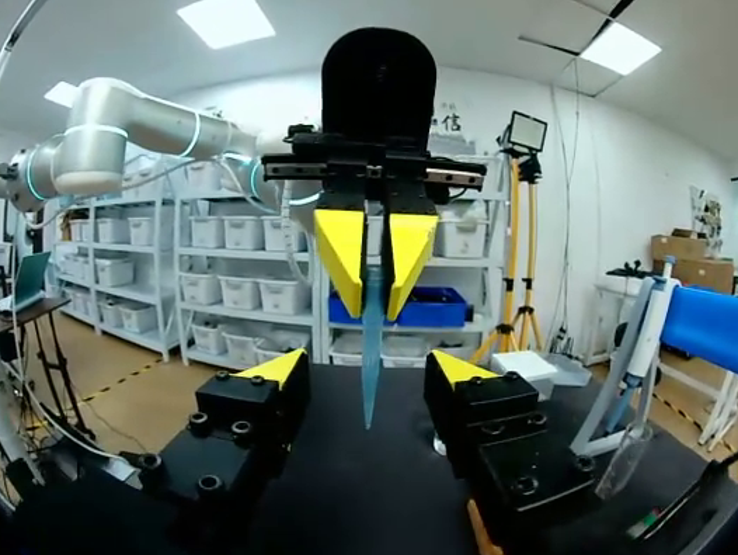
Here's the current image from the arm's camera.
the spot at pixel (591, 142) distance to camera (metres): 2.0
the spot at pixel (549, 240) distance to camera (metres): 2.2
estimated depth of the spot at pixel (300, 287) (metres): 1.9
